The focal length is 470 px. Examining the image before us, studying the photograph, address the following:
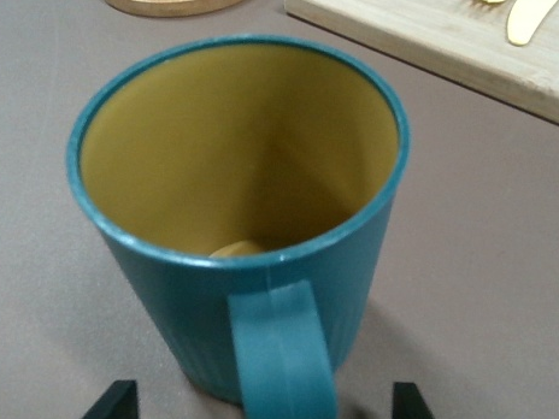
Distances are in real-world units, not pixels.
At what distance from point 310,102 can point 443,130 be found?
0.14m

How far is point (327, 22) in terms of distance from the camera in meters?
0.33

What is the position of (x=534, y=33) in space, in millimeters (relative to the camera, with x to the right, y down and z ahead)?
(160, -111, 292)

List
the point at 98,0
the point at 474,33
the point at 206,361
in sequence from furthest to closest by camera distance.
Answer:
the point at 98,0 > the point at 474,33 > the point at 206,361

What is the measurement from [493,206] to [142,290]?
175 millimetres

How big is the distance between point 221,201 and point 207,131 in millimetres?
36

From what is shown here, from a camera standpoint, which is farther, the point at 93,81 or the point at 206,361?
the point at 93,81

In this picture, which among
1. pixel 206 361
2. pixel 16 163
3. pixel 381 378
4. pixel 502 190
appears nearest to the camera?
pixel 206 361

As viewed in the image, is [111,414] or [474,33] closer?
[111,414]

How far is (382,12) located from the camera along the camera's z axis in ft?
1.04

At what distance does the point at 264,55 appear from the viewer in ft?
0.46

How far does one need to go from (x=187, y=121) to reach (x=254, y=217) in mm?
60

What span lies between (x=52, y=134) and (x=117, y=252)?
20.0 centimetres

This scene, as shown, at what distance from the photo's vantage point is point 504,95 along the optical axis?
0.891ft

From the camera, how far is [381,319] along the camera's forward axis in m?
0.18

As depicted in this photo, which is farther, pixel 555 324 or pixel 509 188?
pixel 509 188

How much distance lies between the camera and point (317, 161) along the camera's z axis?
0.542 ft

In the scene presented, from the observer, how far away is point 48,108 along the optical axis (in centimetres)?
28.4

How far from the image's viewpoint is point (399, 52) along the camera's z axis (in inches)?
11.94

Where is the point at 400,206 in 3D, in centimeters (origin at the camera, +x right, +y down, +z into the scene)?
(5.8, -0.1, 22.3)

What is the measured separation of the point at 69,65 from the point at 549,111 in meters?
0.30

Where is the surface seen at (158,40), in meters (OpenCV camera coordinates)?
(-0.084, -0.117, 0.332)

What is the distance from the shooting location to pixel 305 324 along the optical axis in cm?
8.9
